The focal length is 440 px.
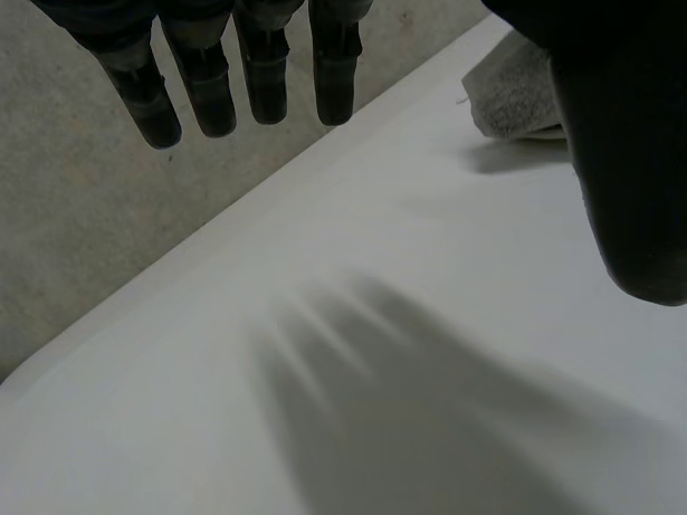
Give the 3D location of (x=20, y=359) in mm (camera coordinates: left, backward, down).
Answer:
(429, -582, 135)

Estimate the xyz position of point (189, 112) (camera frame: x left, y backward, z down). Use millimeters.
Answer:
(208, -595, -196)

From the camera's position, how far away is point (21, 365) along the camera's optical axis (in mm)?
572

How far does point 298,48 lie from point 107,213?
35.3 centimetres

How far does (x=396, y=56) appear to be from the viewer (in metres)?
0.702

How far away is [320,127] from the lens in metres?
0.677

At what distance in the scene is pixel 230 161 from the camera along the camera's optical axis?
63.6 cm

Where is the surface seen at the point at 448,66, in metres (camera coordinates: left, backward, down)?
(-0.153, -0.637, -0.278)

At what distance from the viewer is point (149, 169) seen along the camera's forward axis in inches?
23.38

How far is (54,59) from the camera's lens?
52.3cm

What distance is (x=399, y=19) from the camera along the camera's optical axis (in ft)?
2.256

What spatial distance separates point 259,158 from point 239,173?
0.038 metres

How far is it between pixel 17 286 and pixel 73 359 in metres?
0.164

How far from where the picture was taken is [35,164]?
1.774ft

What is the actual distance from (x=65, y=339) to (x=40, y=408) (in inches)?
6.07

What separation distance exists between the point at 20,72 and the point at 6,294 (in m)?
0.273

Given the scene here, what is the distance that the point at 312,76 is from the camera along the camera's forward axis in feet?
2.146

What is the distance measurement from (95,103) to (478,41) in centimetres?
54.2
